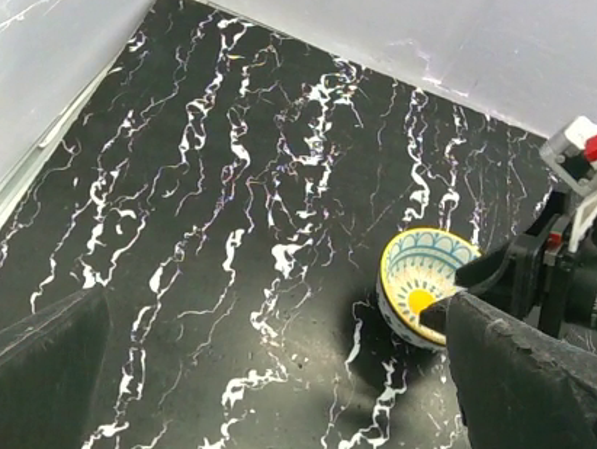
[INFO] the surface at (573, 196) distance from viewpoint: 0.403 m
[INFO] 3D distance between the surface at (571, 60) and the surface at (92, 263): 0.637 m
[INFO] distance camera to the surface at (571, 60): 0.741 m
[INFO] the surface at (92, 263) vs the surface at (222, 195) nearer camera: the surface at (92, 263)
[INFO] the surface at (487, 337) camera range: 0.121 m
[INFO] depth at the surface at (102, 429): 0.439 m
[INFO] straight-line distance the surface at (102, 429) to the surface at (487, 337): 0.396 m
